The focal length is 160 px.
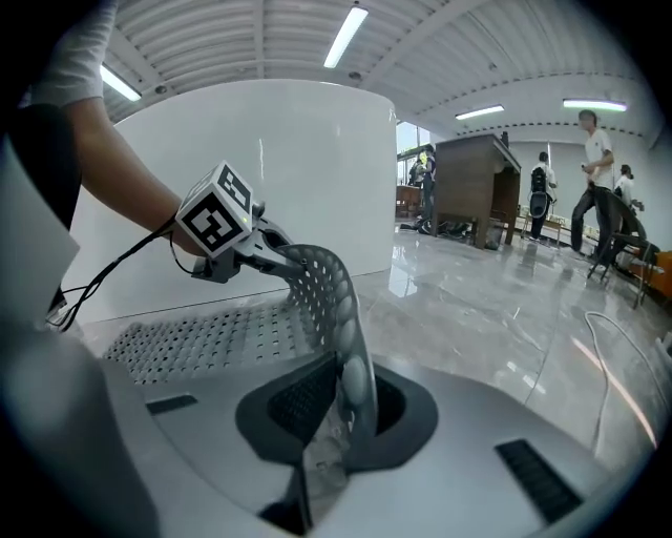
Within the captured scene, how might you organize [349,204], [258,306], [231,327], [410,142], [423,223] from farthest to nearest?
[410,142], [423,223], [349,204], [258,306], [231,327]

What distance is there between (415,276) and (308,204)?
39.4 centimetres

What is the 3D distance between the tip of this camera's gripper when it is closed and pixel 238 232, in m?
0.149

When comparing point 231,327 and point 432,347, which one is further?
point 231,327

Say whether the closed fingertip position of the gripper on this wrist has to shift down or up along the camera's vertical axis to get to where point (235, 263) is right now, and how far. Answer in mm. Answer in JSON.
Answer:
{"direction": "up", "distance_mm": 66}

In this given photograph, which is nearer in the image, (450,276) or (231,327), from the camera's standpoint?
(231,327)

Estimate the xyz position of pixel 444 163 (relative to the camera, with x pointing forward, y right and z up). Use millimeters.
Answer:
(917, 777, 809)

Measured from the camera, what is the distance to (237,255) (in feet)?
0.617

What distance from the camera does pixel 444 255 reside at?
0.705 metres

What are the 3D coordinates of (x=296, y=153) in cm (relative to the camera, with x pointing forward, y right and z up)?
(32.6, -10.4, 28.7)

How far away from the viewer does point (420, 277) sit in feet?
1.591

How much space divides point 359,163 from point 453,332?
1.530ft

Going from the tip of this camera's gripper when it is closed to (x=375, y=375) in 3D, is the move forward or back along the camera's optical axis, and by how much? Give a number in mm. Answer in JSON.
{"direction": "back", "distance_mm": 31}

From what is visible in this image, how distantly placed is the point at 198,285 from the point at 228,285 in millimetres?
85

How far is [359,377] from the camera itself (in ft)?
0.273

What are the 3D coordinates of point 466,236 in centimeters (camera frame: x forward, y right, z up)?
(126.1, 120.5, 34.0)

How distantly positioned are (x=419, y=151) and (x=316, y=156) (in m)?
4.925

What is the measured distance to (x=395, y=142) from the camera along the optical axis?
39.7 cm

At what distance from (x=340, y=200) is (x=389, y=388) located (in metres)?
0.428

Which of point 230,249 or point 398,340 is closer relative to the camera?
point 230,249

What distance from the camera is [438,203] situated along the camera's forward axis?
1072 millimetres

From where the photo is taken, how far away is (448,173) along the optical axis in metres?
0.916

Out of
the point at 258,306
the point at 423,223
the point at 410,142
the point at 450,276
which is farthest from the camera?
the point at 410,142

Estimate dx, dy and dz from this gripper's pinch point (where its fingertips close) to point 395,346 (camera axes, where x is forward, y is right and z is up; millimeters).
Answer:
(141, 101, -71)

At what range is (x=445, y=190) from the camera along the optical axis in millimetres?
983

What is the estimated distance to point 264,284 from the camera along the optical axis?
416 millimetres

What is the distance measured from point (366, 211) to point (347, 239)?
0.334 ft
